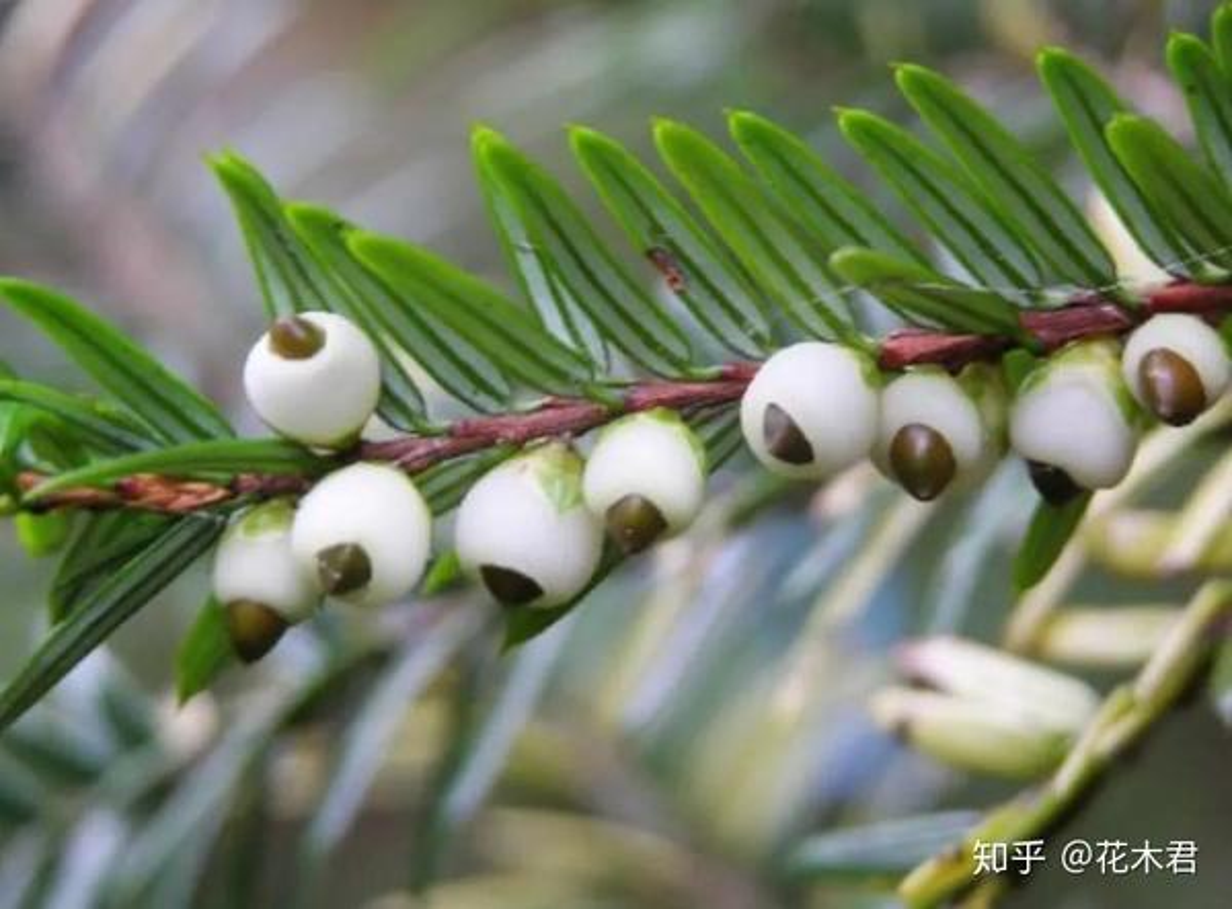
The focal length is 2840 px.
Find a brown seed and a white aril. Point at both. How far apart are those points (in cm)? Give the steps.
Brown seed: pixel (922, 460), depth ≈ 18.9 cm
White aril: pixel (530, 530), depth ≈ 18.7 cm
Gap across the image ≈ 2.6 cm
Depth gap = 18.9 - 18.7 = 0.2 cm
Distance = √(gap across the image² + depth gap²) = √(2.6² + 0.2²) = 2.6 cm
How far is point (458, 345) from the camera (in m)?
0.20
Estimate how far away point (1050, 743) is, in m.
0.25
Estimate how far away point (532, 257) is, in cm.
20.4
